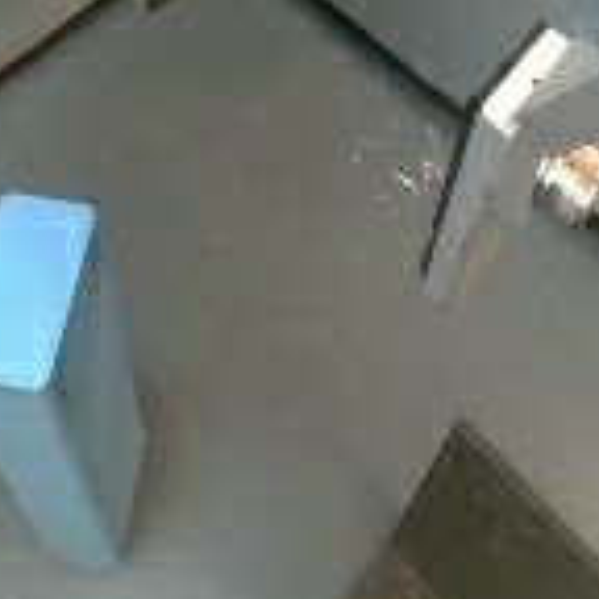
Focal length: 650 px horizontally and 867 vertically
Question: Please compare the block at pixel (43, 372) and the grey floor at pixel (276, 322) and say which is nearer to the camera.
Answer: Should be the block.

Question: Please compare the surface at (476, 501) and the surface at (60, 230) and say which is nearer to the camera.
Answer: Should be the surface at (60, 230).

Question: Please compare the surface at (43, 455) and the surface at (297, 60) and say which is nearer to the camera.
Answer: Should be the surface at (43, 455).

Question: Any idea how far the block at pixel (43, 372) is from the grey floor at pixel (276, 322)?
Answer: I get 13.6 centimetres.

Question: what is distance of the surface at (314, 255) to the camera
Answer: About 28.4 centimetres from the camera.

